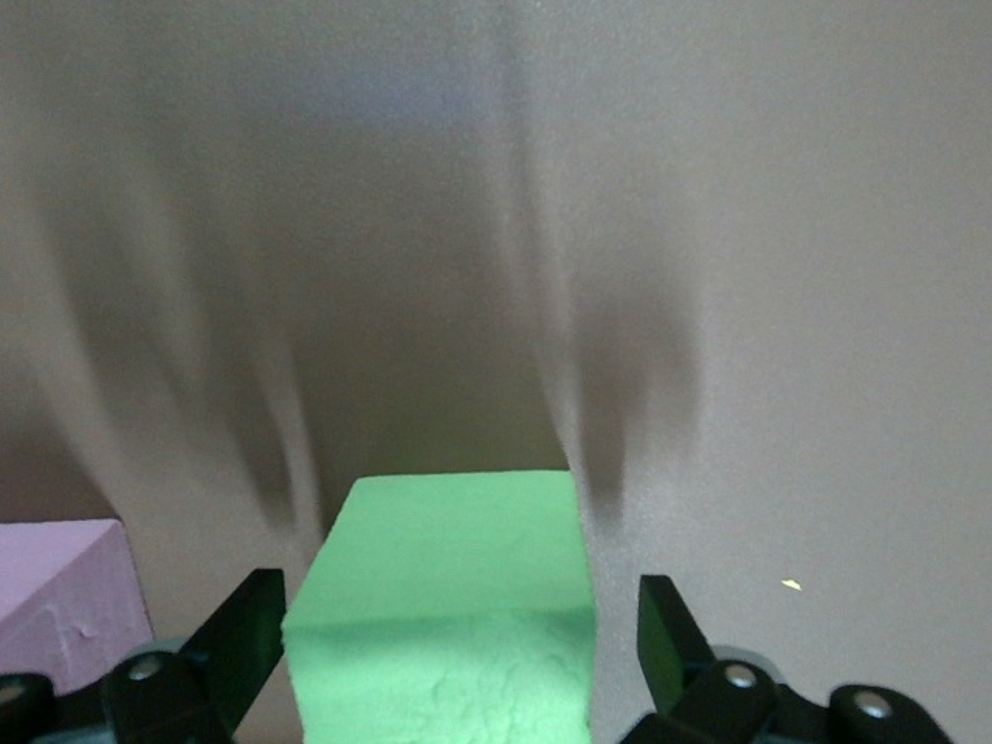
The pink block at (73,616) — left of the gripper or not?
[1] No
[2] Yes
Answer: 2
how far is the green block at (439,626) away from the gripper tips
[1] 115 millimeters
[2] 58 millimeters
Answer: 2
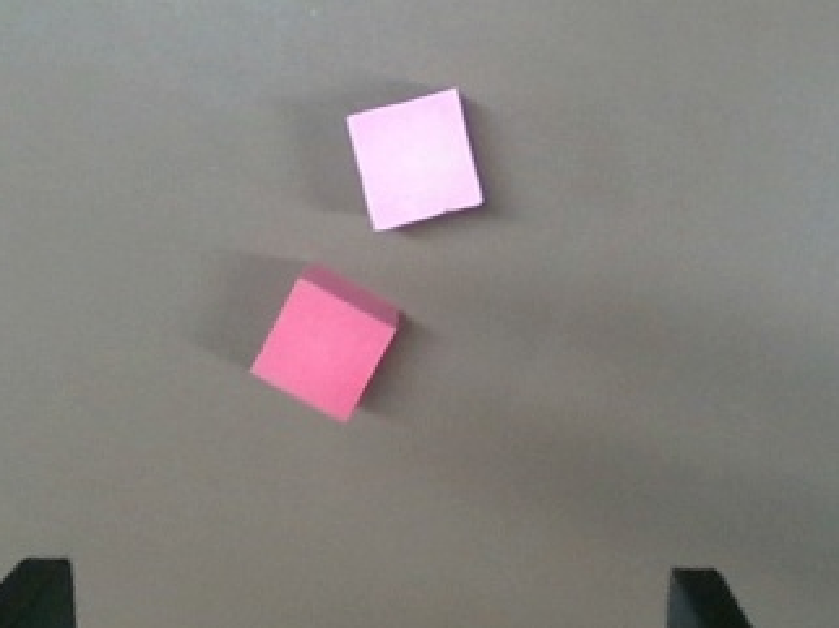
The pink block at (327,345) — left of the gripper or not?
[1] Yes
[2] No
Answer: 1
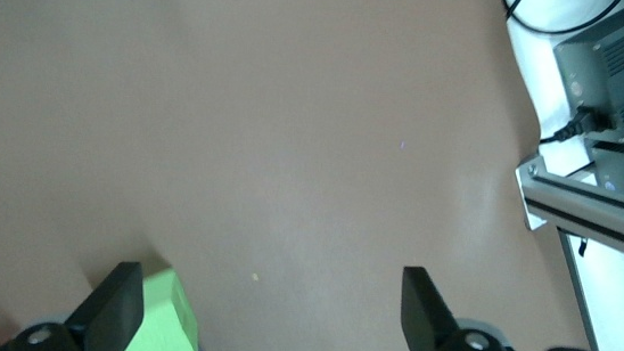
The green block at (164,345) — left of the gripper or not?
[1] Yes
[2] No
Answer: 1
